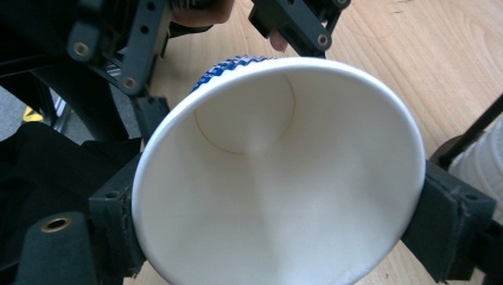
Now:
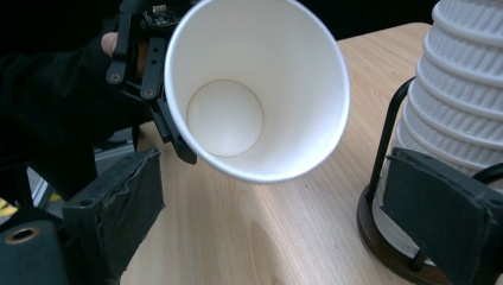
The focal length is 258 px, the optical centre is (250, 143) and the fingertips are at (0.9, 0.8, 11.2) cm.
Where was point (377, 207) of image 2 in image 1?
[457, 171]
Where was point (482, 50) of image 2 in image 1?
out of view
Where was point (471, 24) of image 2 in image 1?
out of view
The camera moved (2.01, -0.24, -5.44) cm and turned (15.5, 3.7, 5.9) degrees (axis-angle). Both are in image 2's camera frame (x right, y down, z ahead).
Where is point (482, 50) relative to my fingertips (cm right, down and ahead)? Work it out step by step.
Same point in image 1: out of view, so can't triangulate
Estimated depth ≈ 10.1 cm
Right of the camera = (x - centre x) × depth / focal length = (482 - 250) × 10.1 / 258 = 9.1 cm
Down from the camera = (y - centre y) × depth / focal length = (50 - 143) × 10.1 / 258 = -3.6 cm
From the fingertips = (right, down, depth) - fingertips = (9.1, -3.6, 10.1) - (0.9, 0.8, 11.2) = (8.2, -4.4, -1.1) cm
Between the fingers? no
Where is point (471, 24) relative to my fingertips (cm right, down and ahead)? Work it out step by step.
Same point in image 1: out of view, so can't triangulate
Estimated depth ≈ 10.1 cm
Right of the camera = (x - centre x) × depth / focal length = (471 - 250) × 10.1 / 258 = 8.7 cm
Down from the camera = (y - centre y) × depth / focal length = (24 - 143) × 10.1 / 258 = -4.7 cm
From the fingertips = (right, down, depth) - fingertips = (8.7, -4.7, 10.1) - (0.9, 0.8, 11.2) = (7.8, -5.5, -1.1) cm
Between the fingers? no
